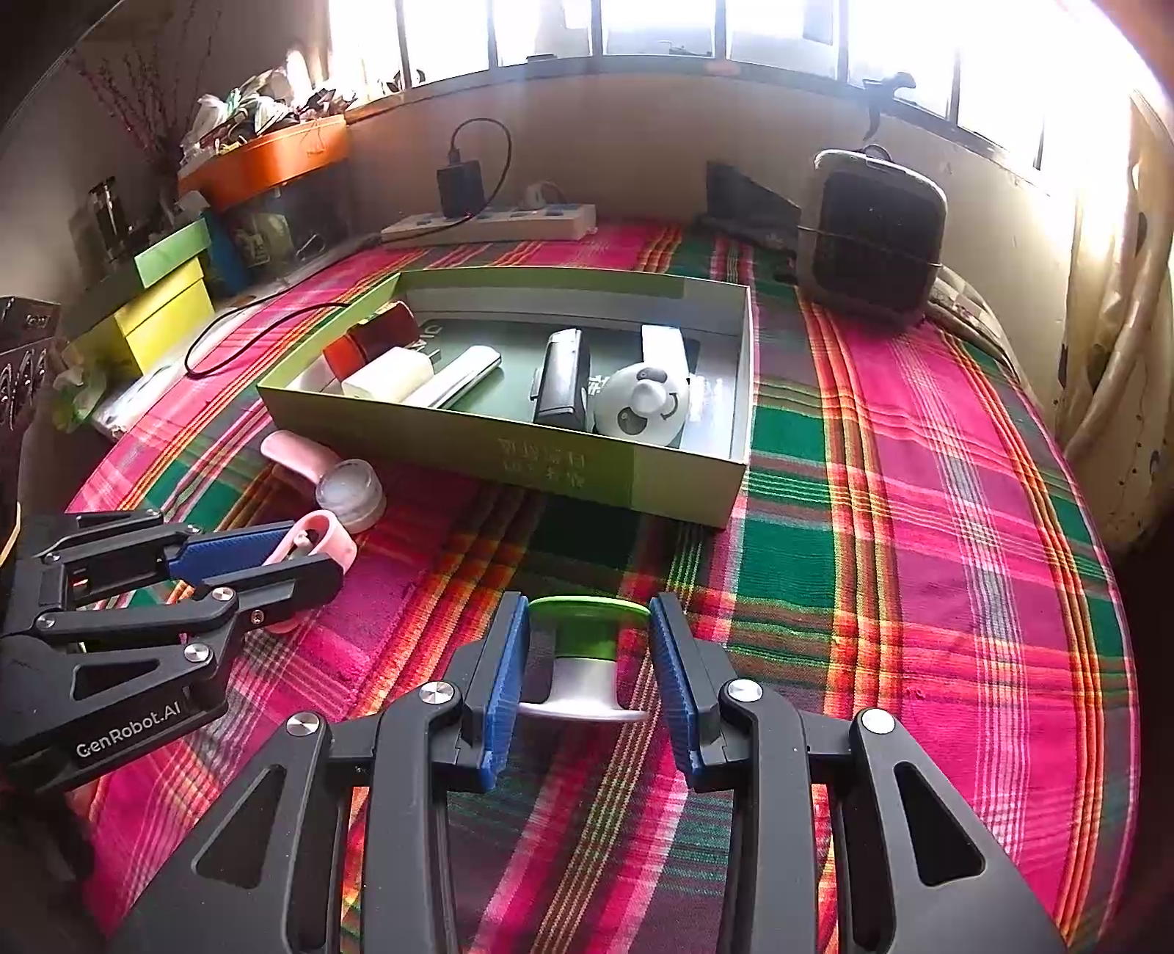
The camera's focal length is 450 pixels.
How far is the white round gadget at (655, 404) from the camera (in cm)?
19.3
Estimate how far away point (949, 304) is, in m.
0.294
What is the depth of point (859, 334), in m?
0.272
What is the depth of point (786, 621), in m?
0.136
